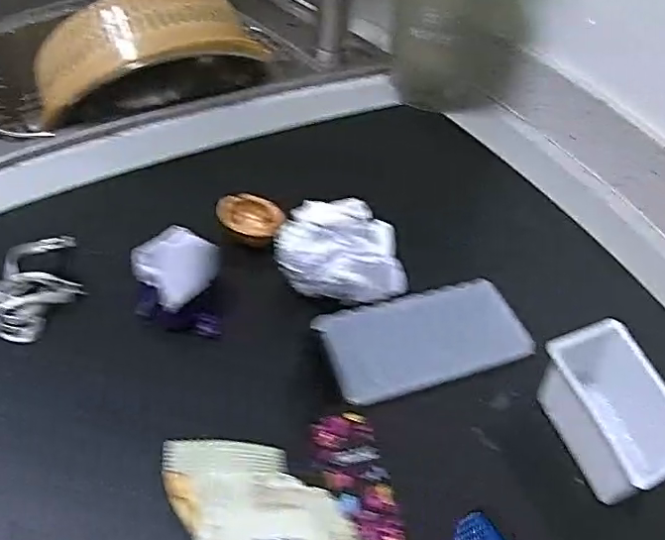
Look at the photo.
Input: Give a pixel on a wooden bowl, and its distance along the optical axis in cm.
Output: (141, 50), 41.3 centimetres
